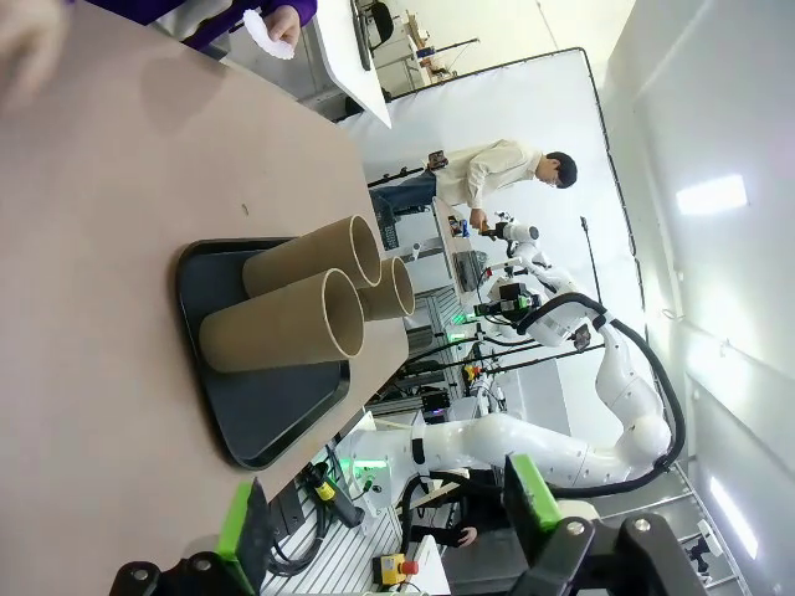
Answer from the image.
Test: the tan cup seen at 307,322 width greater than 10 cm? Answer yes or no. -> no
